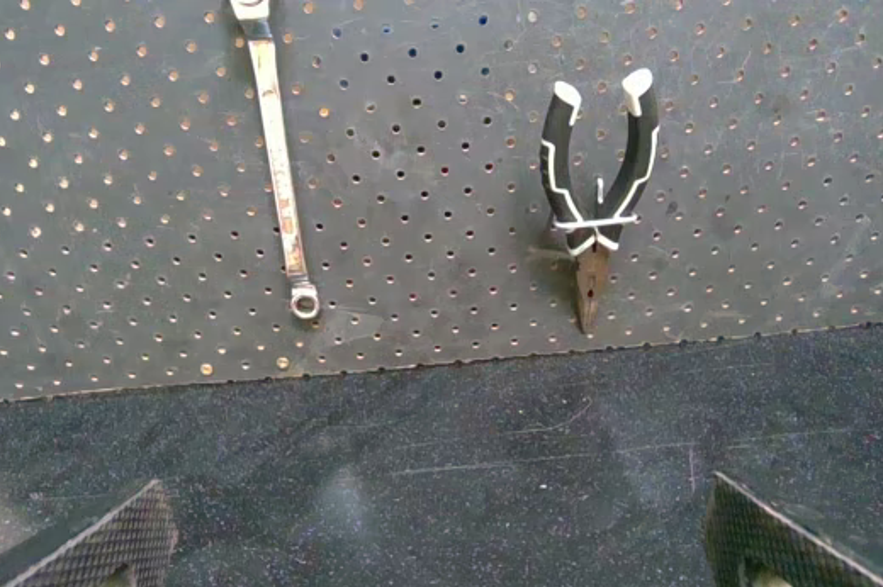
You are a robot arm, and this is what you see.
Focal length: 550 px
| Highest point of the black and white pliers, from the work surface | 18 cm. |
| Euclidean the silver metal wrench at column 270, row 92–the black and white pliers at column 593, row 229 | 19 cm. |
